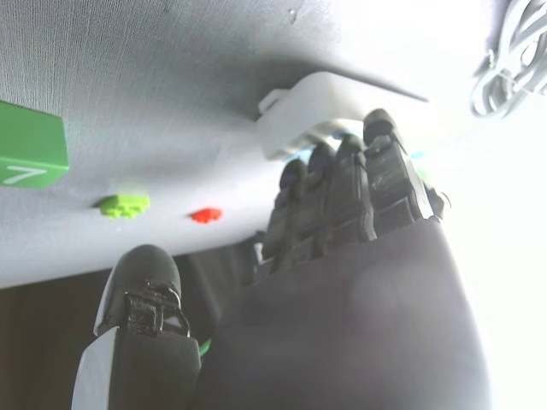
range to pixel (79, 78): 11.5 cm.
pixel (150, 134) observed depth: 17.1 cm.
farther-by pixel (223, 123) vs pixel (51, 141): 5.9 cm.
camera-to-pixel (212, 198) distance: 33.2 cm.
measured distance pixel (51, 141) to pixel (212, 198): 20.8 cm.
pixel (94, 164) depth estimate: 18.4 cm.
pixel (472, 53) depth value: 18.4 cm.
